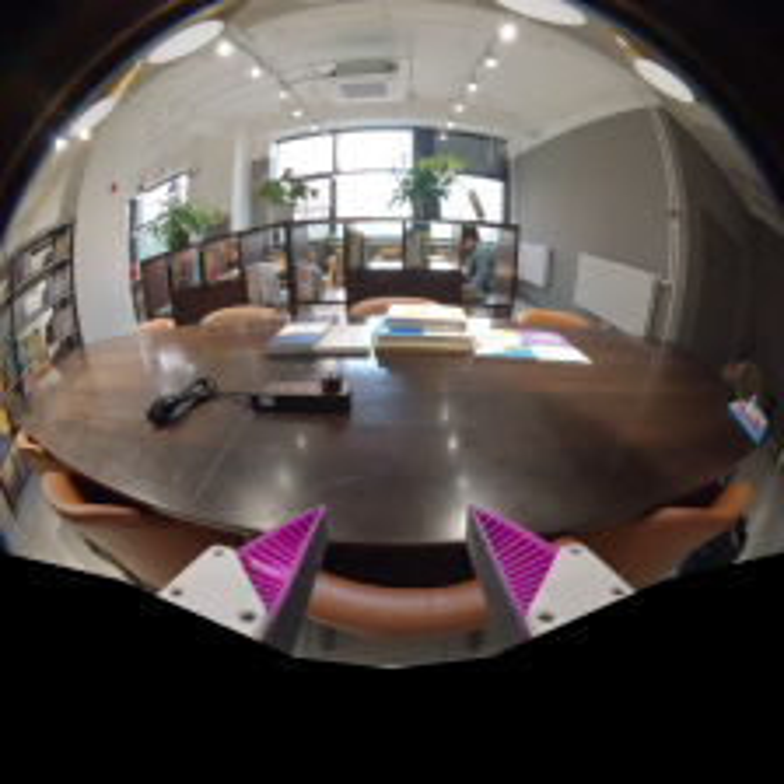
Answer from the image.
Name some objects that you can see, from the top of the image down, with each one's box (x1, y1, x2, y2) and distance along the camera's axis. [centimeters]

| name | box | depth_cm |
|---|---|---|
| green potted plant | [388, 154, 466, 217] | 167.2 |
| green potted plant | [256, 168, 318, 220] | 189.9 |
| green potted plant | [150, 200, 220, 252] | 178.9 |
| white radiator | [518, 242, 550, 287] | 469.8 |
| white radiator | [574, 256, 658, 336] | 251.8 |
| brown leather chair | [346, 298, 438, 315] | 128.7 |
| brown leather chair | [203, 304, 276, 326] | 131.9 |
| stack of books | [374, 304, 472, 354] | 88.9 |
| brown leather chair | [518, 308, 592, 329] | 129.5 |
| brown leather chair | [308, 570, 486, 640] | 25.8 |

